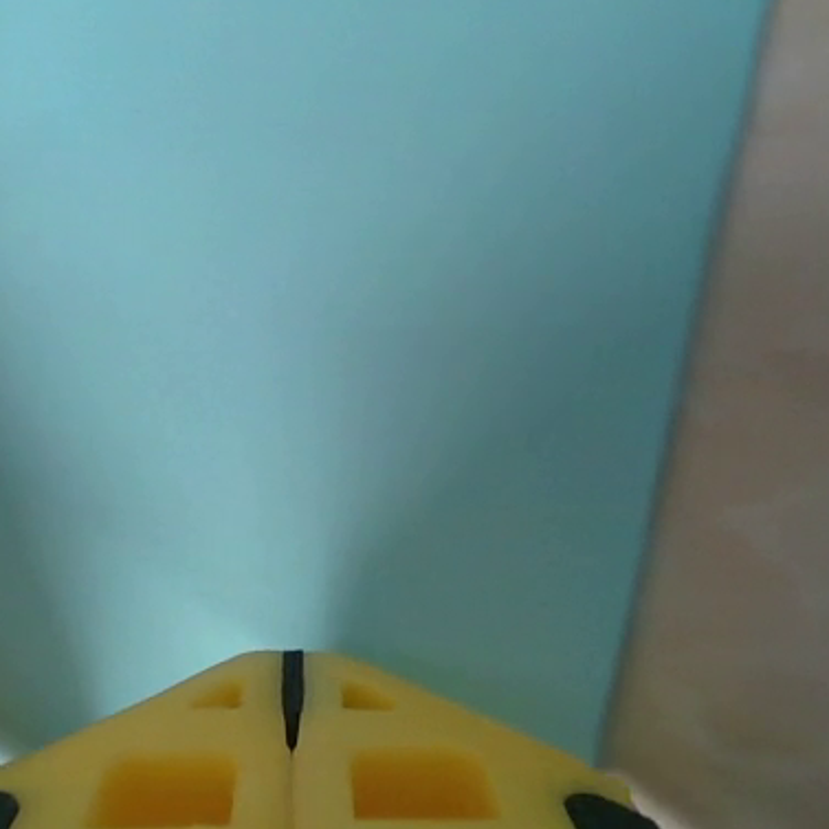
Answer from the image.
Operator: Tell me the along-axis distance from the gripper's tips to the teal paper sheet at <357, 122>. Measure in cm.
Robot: 2.7
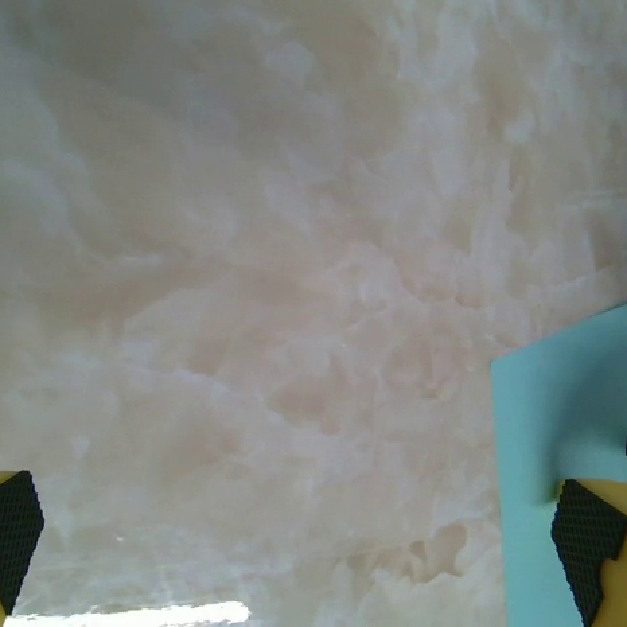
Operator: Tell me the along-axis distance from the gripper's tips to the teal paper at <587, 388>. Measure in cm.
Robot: 19.1
